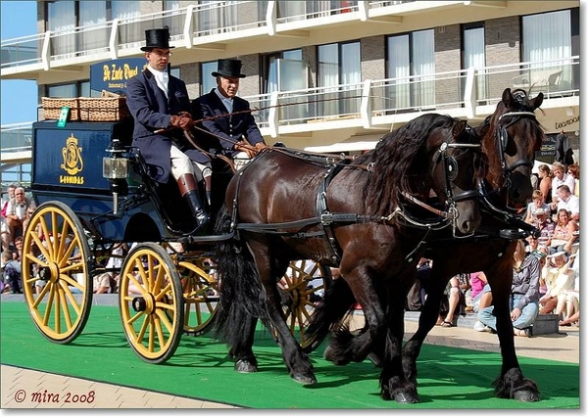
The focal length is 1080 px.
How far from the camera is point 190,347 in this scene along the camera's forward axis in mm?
11484

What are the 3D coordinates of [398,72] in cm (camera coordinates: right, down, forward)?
(267, -348, 2766)

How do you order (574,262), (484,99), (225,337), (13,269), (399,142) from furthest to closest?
(484,99) > (13,269) > (574,262) > (225,337) > (399,142)

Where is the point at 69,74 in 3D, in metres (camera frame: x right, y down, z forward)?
(-7.35, -4.37, 35.31)

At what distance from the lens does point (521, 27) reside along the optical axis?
25.1m

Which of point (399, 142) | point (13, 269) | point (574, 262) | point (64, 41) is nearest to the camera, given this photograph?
point (399, 142)

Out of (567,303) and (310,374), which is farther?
(567,303)

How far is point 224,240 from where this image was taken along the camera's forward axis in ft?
33.1

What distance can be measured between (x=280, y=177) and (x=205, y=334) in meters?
3.47

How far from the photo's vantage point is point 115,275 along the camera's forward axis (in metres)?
19.5

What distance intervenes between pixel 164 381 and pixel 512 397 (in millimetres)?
2914

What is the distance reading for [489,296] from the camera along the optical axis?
1404 centimetres

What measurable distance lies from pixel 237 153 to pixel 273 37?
18.9 meters

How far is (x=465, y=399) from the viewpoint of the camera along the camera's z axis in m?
8.54

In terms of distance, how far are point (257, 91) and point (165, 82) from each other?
63.5 ft

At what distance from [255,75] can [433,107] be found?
6863 millimetres

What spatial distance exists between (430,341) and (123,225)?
4010mm

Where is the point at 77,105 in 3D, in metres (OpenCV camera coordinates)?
(-2.34, -1.12, 11.67)

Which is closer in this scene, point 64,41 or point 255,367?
point 255,367

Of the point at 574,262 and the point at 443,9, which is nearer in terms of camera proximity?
the point at 574,262

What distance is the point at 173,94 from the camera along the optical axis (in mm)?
11070

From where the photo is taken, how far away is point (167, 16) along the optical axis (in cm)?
3188

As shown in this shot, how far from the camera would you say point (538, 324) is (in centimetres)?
1375
